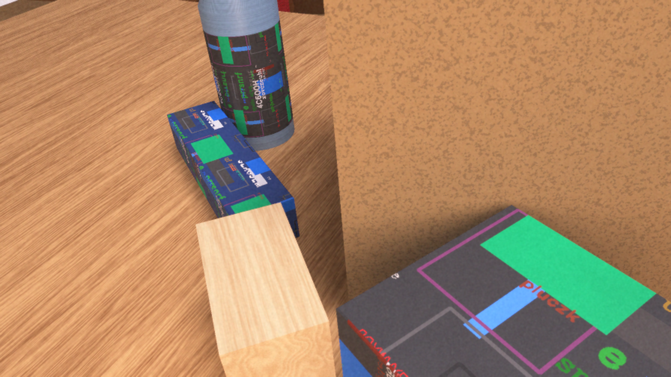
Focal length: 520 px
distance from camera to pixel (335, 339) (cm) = 32.6
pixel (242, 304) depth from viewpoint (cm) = 25.3
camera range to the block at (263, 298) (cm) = 25.5
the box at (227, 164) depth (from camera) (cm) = 42.1
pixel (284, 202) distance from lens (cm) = 37.8
